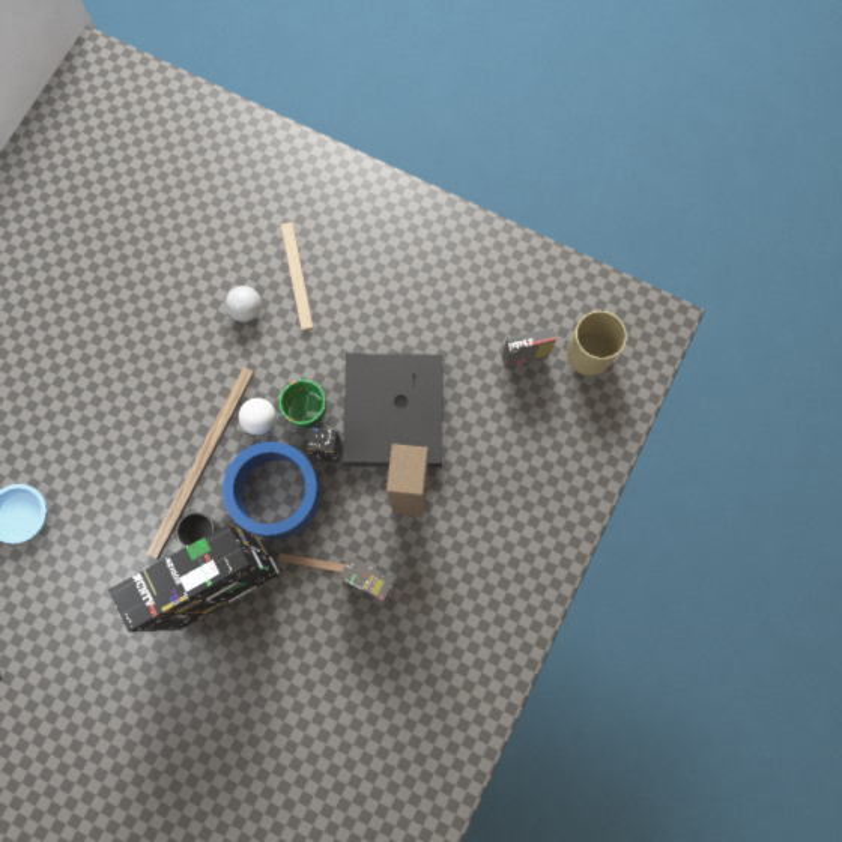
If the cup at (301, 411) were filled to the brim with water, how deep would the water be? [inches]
1.5 inches
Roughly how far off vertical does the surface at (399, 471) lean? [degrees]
90 deg
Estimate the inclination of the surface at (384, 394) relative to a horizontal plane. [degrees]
0 deg
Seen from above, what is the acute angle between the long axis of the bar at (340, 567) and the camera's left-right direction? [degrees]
10 deg
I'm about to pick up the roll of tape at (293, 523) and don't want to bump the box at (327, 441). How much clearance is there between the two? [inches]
0.3 inches
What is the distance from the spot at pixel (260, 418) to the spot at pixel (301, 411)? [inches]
2.1 inches
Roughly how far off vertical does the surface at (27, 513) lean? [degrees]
90 deg
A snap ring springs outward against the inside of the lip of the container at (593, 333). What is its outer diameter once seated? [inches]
2.0 inches
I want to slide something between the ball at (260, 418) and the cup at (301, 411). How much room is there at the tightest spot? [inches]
0.4 inches
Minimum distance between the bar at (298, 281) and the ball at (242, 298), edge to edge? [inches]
1.5 inches
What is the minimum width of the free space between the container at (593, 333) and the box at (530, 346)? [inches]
0.8 inches
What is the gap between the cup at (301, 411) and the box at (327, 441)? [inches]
0.4 inches
